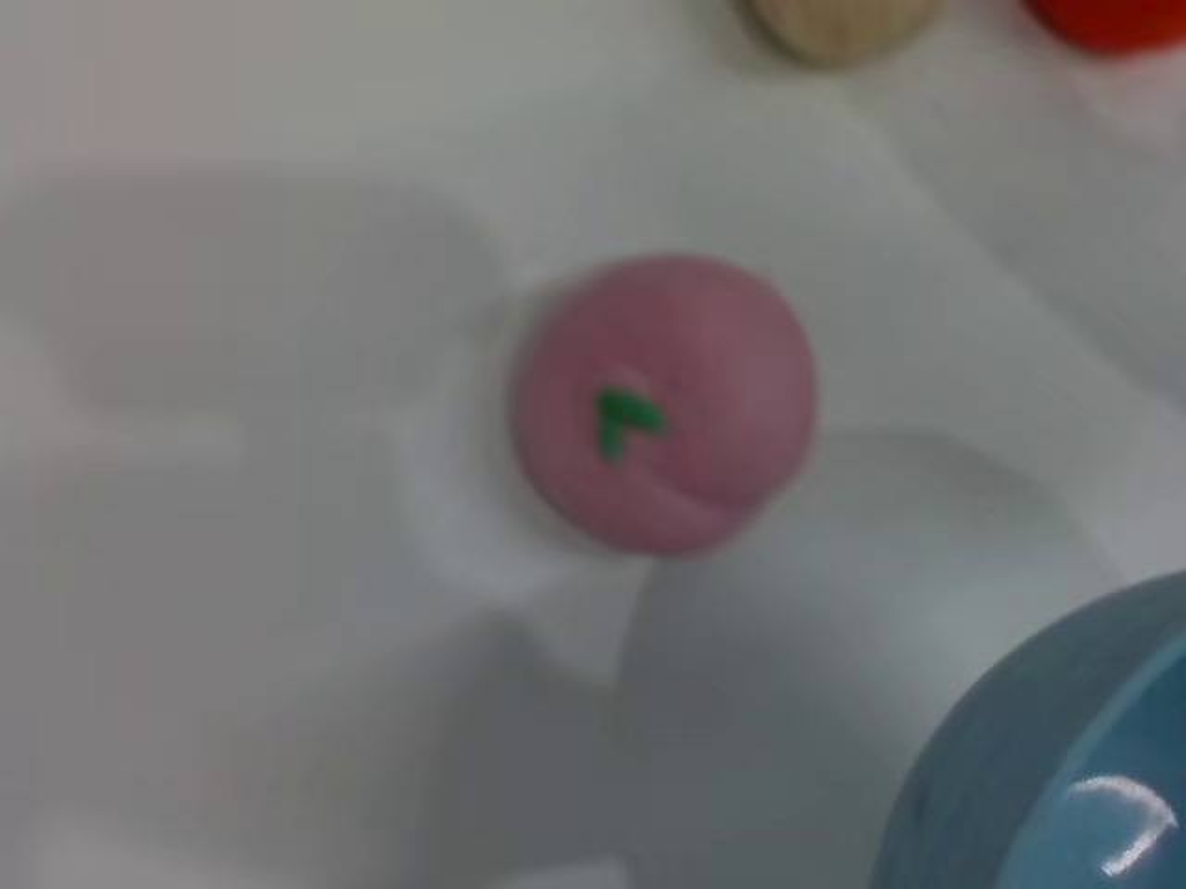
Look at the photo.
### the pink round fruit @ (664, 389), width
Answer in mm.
I'd say 64 mm.

